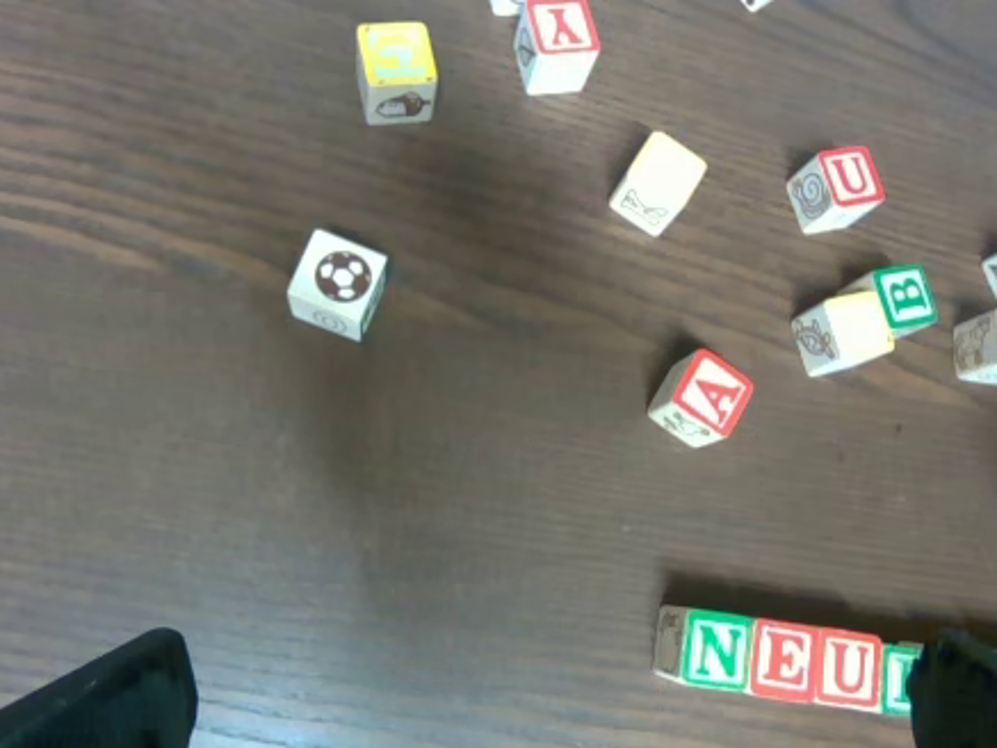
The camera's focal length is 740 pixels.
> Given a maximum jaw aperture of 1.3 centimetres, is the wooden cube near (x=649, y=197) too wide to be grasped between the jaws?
Yes
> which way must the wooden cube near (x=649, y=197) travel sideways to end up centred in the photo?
Left
